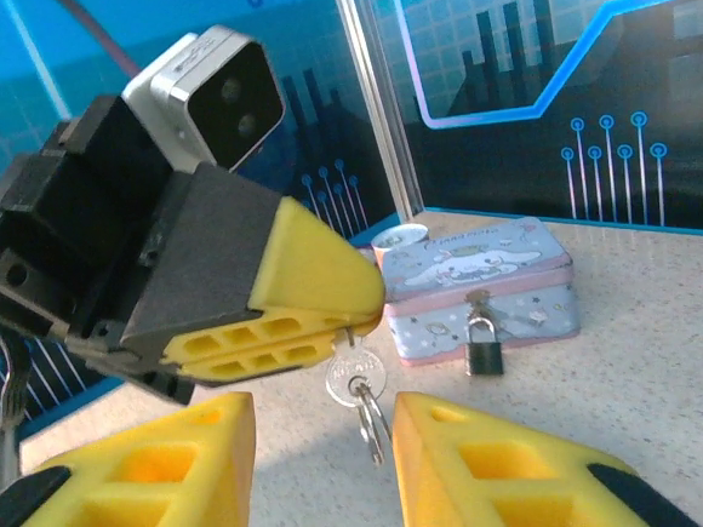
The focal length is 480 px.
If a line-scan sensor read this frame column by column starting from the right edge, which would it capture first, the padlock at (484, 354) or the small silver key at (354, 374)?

the padlock

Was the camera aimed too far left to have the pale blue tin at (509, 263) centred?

yes

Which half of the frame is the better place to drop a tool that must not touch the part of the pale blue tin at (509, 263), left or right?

left

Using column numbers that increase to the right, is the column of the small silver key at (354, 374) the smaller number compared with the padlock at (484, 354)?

yes

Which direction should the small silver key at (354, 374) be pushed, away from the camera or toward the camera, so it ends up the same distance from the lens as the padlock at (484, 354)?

away from the camera

